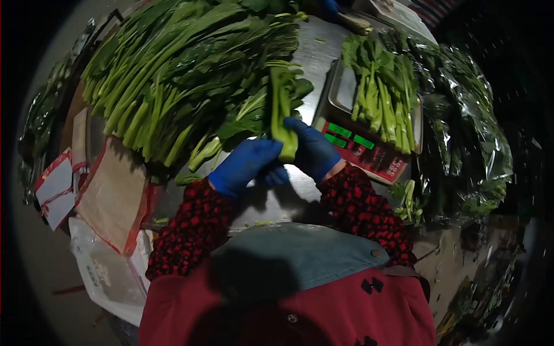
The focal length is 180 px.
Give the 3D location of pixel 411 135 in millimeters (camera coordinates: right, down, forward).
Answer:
(348, -131, 382)

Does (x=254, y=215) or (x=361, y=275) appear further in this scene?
(x=254, y=215)

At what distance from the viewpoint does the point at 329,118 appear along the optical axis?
1.411ft

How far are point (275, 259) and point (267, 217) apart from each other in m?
0.259

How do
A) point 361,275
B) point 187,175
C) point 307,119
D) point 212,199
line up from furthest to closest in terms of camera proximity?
point 307,119, point 187,175, point 212,199, point 361,275

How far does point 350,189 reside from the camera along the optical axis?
0.878 feet

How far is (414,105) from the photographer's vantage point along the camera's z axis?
0.438m

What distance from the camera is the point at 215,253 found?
9.26 inches

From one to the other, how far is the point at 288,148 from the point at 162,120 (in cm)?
26.5

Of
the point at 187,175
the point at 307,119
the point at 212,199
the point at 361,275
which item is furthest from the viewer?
the point at 307,119

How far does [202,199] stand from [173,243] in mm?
102

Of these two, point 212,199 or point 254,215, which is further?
point 254,215

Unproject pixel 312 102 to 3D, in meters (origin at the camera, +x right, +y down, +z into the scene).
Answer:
(0.087, -0.249, 0.500)

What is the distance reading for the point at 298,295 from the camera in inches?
6.80

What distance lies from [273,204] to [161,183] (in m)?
0.343

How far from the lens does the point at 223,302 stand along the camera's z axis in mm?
158

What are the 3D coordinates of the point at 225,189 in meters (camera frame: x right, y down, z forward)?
(-0.087, 0.009, 0.254)

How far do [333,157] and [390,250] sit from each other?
0.188 meters

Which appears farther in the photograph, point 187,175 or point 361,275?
point 187,175

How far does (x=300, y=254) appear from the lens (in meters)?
0.228

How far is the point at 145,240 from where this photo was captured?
41.4 cm

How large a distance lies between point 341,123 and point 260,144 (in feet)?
0.870

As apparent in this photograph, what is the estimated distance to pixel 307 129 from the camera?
0.260 metres
